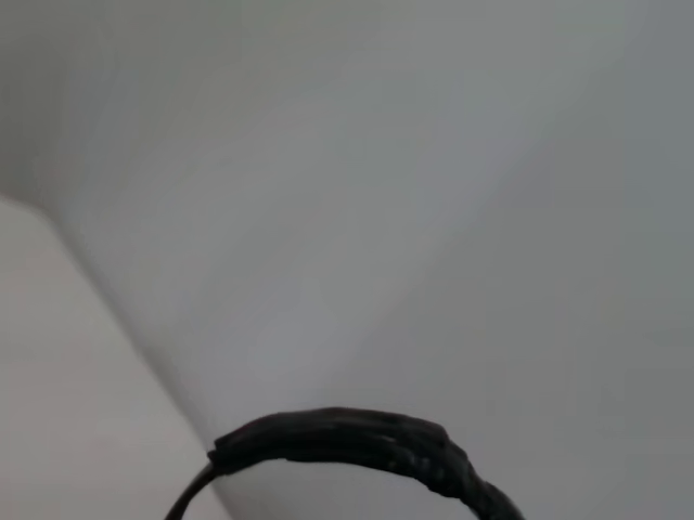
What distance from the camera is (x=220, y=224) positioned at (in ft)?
2.068

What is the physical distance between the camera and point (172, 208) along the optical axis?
0.674 m

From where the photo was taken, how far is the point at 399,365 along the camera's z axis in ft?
1.609

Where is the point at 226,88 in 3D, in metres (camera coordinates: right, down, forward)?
(-0.131, -0.178, 0.676)

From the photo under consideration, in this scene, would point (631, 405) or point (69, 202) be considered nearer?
point (631, 405)

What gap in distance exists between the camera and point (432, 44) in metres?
0.548

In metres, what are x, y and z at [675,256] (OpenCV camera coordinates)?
(0.197, -0.003, 0.407)

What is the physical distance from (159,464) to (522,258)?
12.00 inches

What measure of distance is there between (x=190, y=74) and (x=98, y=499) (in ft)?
1.508

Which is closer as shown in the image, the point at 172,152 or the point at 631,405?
the point at 631,405

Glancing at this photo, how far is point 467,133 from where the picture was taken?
508 mm

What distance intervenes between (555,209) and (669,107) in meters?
0.095

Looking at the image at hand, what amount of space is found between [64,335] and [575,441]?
16.32 inches

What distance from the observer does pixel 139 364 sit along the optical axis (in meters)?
0.601

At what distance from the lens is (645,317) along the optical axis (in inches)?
16.05

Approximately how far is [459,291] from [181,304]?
287mm

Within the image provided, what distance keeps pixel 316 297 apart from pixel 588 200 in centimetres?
22.7

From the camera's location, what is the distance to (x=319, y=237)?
562 mm

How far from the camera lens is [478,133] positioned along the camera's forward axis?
502 mm

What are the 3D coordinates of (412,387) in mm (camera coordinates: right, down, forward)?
(43, 92, 481)

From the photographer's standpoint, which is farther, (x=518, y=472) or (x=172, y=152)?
(x=172, y=152)
